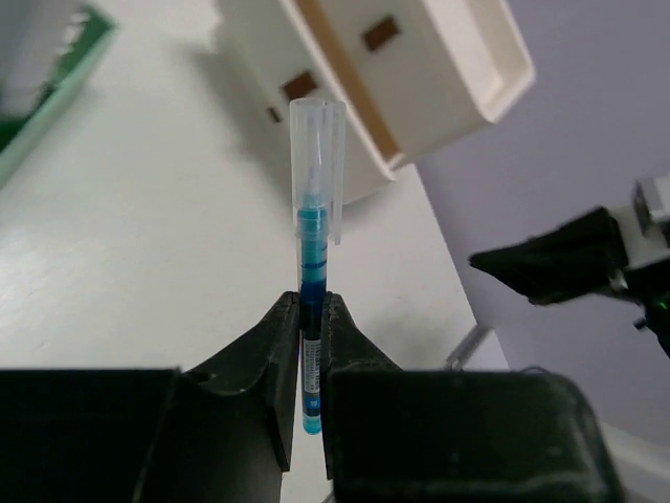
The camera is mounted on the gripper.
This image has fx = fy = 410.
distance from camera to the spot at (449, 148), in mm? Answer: 835 mm.
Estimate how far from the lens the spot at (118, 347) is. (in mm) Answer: 345 mm.
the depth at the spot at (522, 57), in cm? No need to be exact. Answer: 52 cm.
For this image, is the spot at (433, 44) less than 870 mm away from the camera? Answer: Yes.
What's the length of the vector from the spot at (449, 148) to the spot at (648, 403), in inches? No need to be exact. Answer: 24 in.
